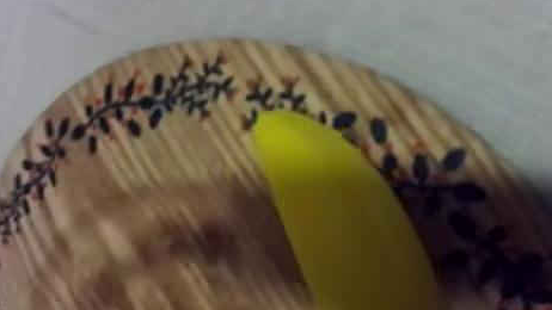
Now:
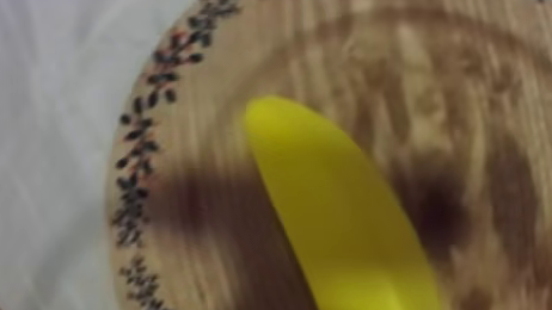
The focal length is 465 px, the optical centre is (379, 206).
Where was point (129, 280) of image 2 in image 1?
out of view
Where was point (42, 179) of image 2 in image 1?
out of view
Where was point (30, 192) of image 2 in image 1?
out of view
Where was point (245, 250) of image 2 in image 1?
out of view
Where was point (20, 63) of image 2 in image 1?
out of view
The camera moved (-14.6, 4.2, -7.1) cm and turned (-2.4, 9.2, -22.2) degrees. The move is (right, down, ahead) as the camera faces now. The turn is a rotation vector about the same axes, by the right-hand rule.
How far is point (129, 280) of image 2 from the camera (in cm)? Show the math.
Match in image 1: out of view, so can't triangulate
Depth: about 23.5 cm
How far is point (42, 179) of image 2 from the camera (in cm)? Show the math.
Match in image 1: out of view, so can't triangulate
Depth: about 23.5 cm
